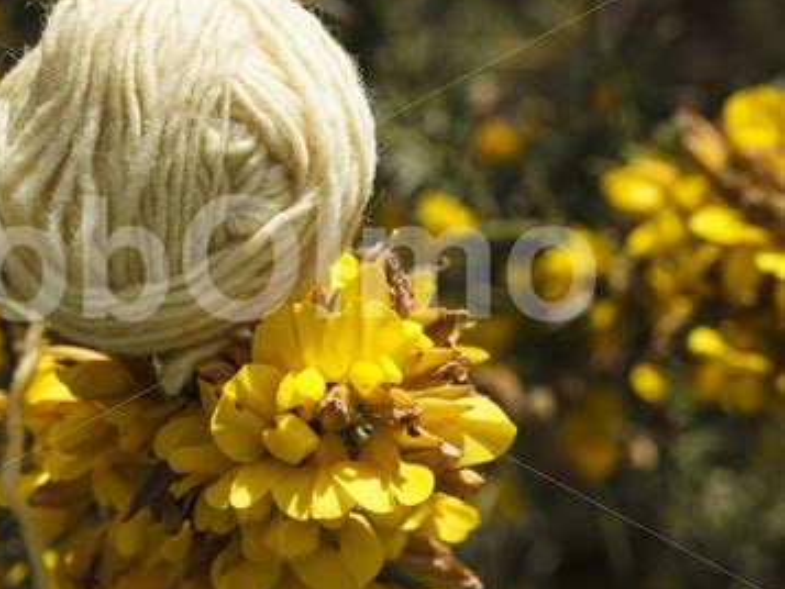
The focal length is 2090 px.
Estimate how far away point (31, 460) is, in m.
0.341
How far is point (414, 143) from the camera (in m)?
0.490
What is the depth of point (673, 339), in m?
0.405
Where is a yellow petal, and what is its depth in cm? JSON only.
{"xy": [480, 431], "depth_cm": 30.4}
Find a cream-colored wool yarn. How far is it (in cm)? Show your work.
Pixel: (172, 141)
Opposite edges: (5, 264), (339, 49)
Span in pixels = √((339 − 5)² + (264 − 49)²) = 397 px
True span ≈ 5.7 cm
Distance from the camera = focal length × true span / span in pixels = 2090 × 5.7 / 397 = 30.0 cm
